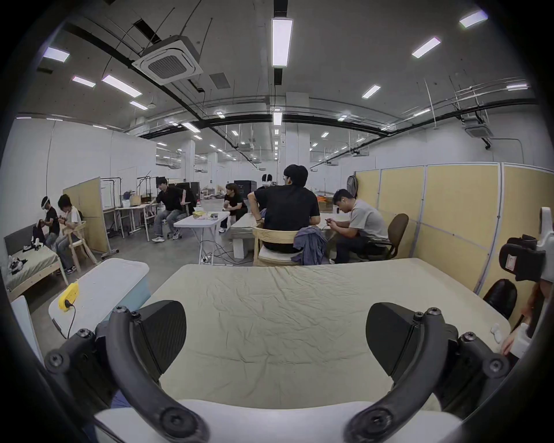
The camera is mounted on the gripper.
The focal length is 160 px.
Measured from the camera, the spot at (x=234, y=104) is 16.6 feet away.
Measured from the camera, the spot at (x=263, y=262) is 4.5 feet away.
Measured from the camera, the spot at (x=327, y=260) is 7.3 feet away.
Measured from the camera, the spot at (x=313, y=208) is 4.6 feet away.
Measured from the camera, the spot at (x=221, y=170) is 23.8 feet away.
